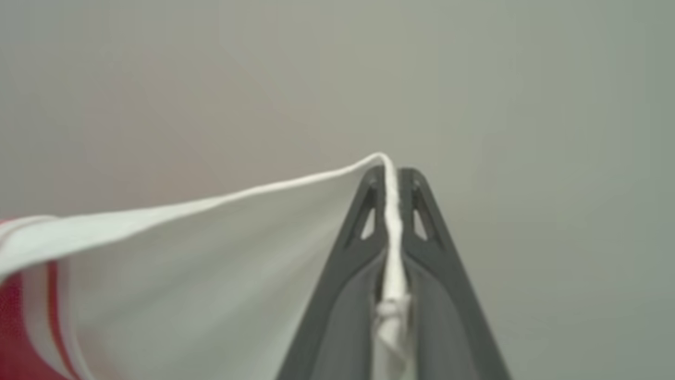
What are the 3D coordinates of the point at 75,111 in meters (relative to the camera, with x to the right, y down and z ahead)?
(-0.183, -0.056, 0.329)

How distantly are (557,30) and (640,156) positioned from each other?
0.108m

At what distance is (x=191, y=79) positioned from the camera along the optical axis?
0.316 metres

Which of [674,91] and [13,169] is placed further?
[13,169]

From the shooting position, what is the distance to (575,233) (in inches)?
12.83

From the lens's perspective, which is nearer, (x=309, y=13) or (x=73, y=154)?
(x=309, y=13)

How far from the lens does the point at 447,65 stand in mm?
298

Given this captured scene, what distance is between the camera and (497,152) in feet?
1.013

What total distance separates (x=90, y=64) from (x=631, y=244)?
413 mm

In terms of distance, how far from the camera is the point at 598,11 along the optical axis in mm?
276

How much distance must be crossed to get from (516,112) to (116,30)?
28.2cm

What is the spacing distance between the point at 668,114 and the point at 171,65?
347 millimetres

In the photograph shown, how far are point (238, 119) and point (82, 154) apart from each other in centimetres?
11.2

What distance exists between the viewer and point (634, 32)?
277 millimetres

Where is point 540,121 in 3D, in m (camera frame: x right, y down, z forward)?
(0.142, -0.047, 0.303)

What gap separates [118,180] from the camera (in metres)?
0.332

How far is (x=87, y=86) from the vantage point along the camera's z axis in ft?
1.069

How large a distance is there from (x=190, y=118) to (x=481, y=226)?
0.718ft

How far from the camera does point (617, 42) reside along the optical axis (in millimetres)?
281

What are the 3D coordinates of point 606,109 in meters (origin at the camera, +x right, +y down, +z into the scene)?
(0.187, -0.055, 0.296)
